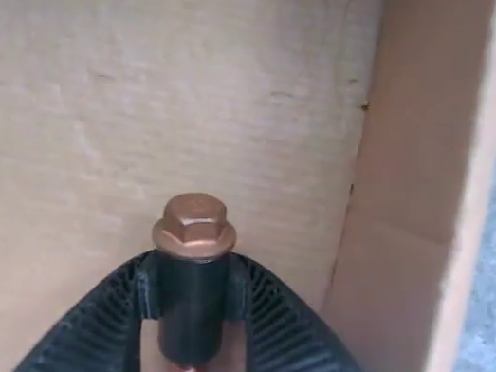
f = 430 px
Which is the more distant of the copper bolt at x=194, y=232 and the brown cardboard box?
the brown cardboard box

Is the breadth of the copper bolt at x=194, y=232 smaller than 0.84 cm? (yes/no)
no

Distance from the brown cardboard box at x=108, y=84 to the copper bolt at x=194, y=232?
6.5 cm

